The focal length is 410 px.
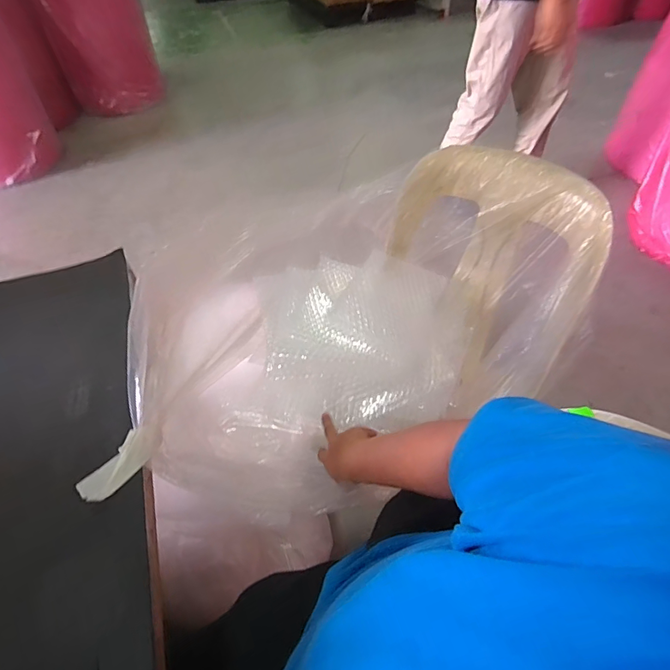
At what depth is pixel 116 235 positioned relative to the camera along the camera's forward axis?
1897 millimetres

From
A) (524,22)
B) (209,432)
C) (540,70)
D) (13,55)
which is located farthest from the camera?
(13,55)

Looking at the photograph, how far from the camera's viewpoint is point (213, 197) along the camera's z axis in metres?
2.175

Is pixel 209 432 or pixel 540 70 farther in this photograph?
pixel 540 70

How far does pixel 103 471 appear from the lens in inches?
18.89

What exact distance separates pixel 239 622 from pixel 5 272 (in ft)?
5.749

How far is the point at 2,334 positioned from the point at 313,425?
0.518 meters

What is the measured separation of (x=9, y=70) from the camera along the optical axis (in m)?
1.897

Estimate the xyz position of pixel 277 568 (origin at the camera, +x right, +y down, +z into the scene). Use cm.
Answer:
(-11.8, 48.6, 84.7)

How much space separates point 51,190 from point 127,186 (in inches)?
14.44

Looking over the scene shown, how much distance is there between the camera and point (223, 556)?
2.784ft

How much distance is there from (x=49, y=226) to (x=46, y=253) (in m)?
0.289

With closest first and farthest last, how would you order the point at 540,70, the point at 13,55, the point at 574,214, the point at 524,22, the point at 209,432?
the point at 574,214, the point at 209,432, the point at 524,22, the point at 540,70, the point at 13,55

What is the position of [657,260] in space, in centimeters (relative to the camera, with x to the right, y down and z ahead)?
(128.9, -29.7, 160.4)

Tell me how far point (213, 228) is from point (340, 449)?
5.467ft

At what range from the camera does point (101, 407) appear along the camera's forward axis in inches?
21.02

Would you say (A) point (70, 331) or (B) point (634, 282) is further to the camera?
(B) point (634, 282)

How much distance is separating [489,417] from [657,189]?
1.678 metres

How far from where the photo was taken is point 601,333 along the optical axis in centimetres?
133.2

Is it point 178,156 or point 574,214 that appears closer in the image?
point 574,214

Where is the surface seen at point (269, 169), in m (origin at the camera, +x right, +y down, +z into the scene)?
(-0.357, -0.903, 2.236)

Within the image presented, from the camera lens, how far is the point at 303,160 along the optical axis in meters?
2.210

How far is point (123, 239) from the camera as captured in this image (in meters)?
1.881
